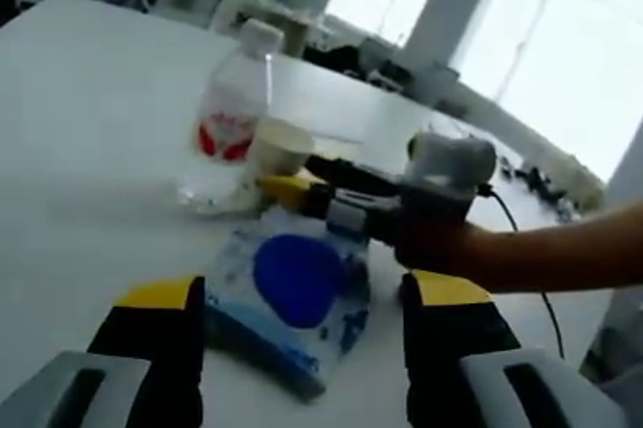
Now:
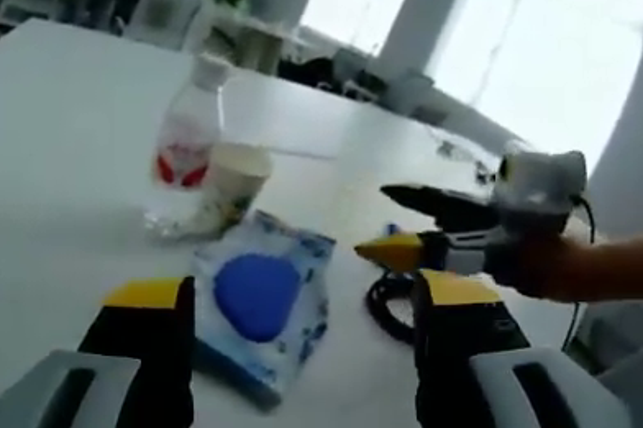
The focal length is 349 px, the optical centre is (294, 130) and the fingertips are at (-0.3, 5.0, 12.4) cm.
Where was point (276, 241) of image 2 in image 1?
[316, 224]
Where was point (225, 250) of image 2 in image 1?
[263, 230]
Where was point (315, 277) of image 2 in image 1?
[355, 263]
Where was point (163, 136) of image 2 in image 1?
[205, 106]
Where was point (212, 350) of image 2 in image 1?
[252, 334]
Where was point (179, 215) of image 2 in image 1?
[216, 192]
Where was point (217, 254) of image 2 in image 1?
[255, 234]
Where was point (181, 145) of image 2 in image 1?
[226, 115]
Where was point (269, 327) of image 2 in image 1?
[310, 312]
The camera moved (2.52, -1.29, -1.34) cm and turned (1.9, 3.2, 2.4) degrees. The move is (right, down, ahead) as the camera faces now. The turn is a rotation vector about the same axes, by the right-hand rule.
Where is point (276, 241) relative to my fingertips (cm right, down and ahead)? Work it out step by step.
Same point in image 1: (316, 224)
Lens distortion: small
Without the rotation = (316, 224) rotated by (-1.9, -3.2, -2.4) degrees = (301, 236)
Parallax in x = 301 - 276 = 25 px
Pixels from centre = 301 - 294 = 7 px
Depth = (focal length * move right - pixels from centre * move ahead) / parallax = (349 * 2.52 - 7 * (-1.34)) / 25 = (879.48 - (-9.38)) / 25 = 888.86 / 25 = 35.6 cm
Right of the camera: about -1.9 cm
Down from the camera: about 11.7 cm
From the fingertips = (right, down, depth) - fingertips = (-1.9, 11.7, 35.6) - (-0.3, 5.0, 12.4) = (-1.6, 6.7, 23.2) cm
Between the fingers? no
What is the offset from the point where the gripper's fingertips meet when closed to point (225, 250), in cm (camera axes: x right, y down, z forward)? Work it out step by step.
Same point in image 1: (263, 230)
Lens distortion: too large to triangulate
Depth: about 31.5 cm
Right of the camera: about -6.6 cm
Down from the camera: about 11.4 cm
From the fingertips = (right, down, depth) - fingertips = (-6.6, 11.4, 31.5) - (-0.3, 5.0, 12.4) = (-6.3, 6.4, 19.1) cm
Between the fingers? no
